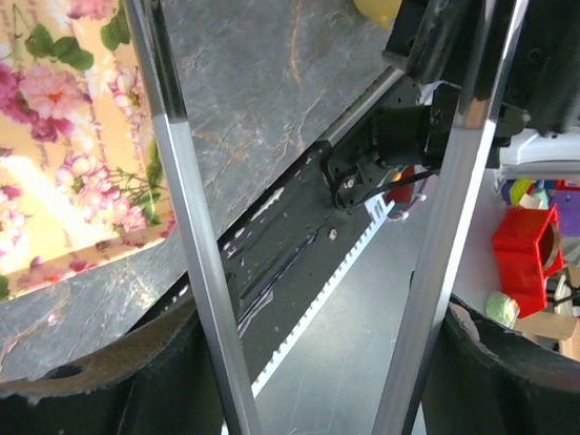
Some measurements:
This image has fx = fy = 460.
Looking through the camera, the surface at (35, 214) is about 0.28 metres away.
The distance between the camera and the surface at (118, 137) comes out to 0.31 metres.
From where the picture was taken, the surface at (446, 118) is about 0.40 metres away.
